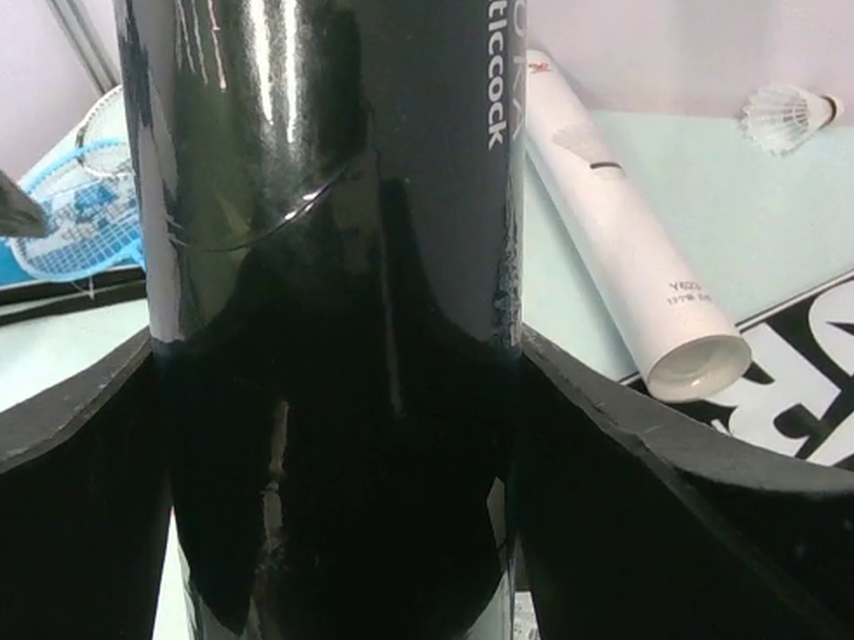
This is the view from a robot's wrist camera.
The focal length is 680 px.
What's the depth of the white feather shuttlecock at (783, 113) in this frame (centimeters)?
62.1
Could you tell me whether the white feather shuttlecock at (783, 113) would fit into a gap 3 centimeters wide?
Nope
